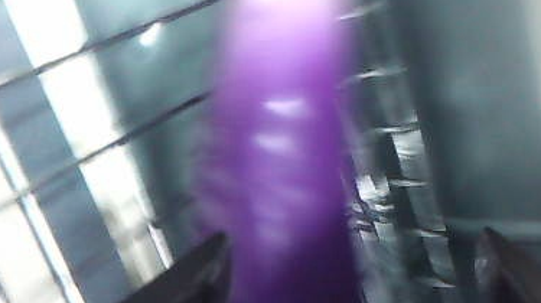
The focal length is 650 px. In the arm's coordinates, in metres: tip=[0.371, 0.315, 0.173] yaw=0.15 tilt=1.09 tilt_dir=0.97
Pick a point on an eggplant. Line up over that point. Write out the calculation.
Eggplant: pixel (284, 230)
Going straight down, the gripper lands at: (240, 260)
Gap right in the image ≈ 0.006 m
Gap up in the image ≈ 0.006 m
Image right, in the arm's axes = (cos(yaw), sin(yaw)) = (cos(0.15), sin(0.15)) = (0.989, 0.149)
Image up, in the arm's axes = (-sin(yaw), cos(yaw)) = (-0.149, 0.989)
Move = gap right × image right + gap up × image up = 0.006 × (0.989, 0.149) + 0.006 × (-0.149, 0.989) = (0.005, 0.007) m
Target = tip + move = (0.371, 0.315) + (0.005, 0.007) = (0.376, 0.322) m
Length of the move = √(0.005² + 0.007²) = 0.009 m
Lined up before the move (within 0.02 m)? 0.009 < 0.02, so yes
